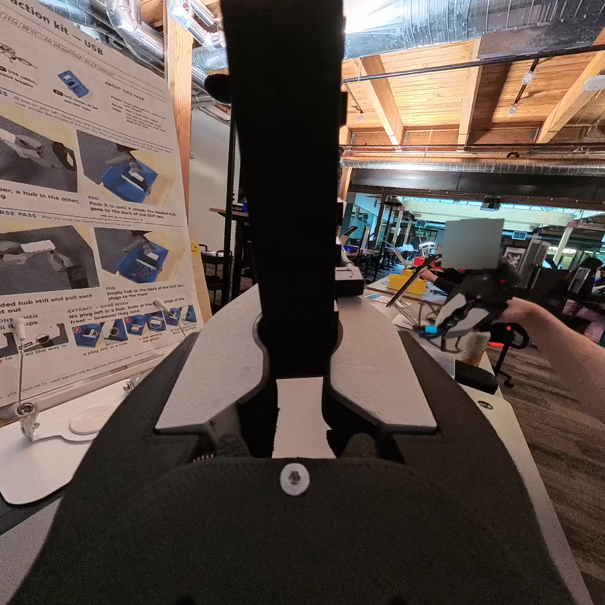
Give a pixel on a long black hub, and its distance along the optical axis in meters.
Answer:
(285, 164), 0.060 meters

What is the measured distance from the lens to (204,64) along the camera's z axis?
2842mm

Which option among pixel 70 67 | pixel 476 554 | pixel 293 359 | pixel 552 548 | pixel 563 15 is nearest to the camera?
pixel 476 554

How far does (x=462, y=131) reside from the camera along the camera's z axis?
444.3 cm

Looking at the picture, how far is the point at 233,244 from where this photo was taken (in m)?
4.518

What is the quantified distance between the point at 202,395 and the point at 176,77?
343.8 cm

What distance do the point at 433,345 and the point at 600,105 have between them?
5.244 m

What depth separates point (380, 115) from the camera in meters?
4.284

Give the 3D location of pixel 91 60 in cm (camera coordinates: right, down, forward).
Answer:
(-27.5, -31.5, 33.1)

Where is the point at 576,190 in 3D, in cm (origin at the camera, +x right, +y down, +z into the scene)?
(500.7, -205.1, 463.3)

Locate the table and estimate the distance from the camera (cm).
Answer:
[28,550], 26.0 cm

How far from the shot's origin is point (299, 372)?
0.095 metres

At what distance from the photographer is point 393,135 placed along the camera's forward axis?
4915 millimetres

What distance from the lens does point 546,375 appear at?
103.03 inches

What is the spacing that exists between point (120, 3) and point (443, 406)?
3587 millimetres

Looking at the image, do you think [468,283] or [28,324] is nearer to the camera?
[28,324]

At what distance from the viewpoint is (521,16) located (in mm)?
1663

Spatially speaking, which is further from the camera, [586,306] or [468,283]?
[586,306]

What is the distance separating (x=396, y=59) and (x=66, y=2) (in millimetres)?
3593
